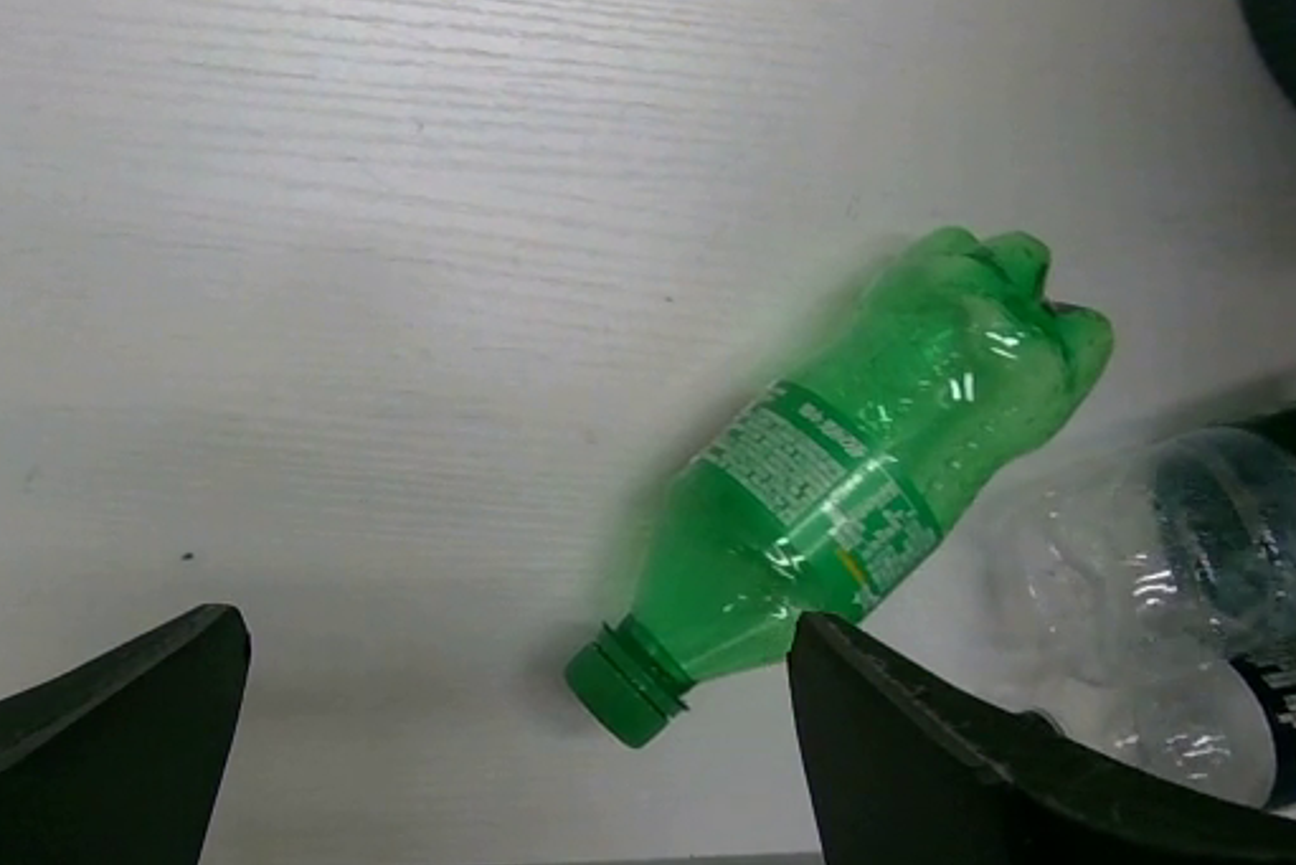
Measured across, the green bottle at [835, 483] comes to 6 centimeters.
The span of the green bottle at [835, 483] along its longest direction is 15 centimeters.
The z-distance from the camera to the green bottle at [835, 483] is 23 centimeters.
